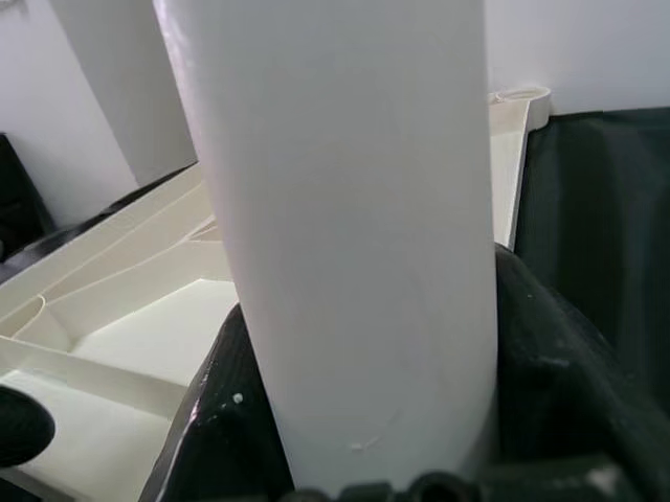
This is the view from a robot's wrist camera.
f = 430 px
Question: I'd like the distance from the camera to the spot at pixel (237,371). Roughly is fine.
Answer: Approx. 6 cm

Question: The spot at pixel (374,416) is how far from the spot at pixel (237,371)? Roughly is fine.
Answer: Approx. 2 cm

Question: The spot at pixel (265,362): more than 10 cm from the lens or not?
Answer: No

Question: Say the depth of the spot at pixel (374,416). Roughly is fine.
Answer: Approx. 6 cm

Question: which one closer to camera, the spot at pixel (342,333) or the spot at pixel (10,415)?
Answer: The spot at pixel (342,333)

Question: Please report the distance between the lens and the spot at pixel (347,327). Roughly is fine.
Answer: Approx. 5 cm

Question: How far is the spot at pixel (10,415) away from the spot at pixel (297,460)? Roughly is fine.
Answer: Approx. 10 cm

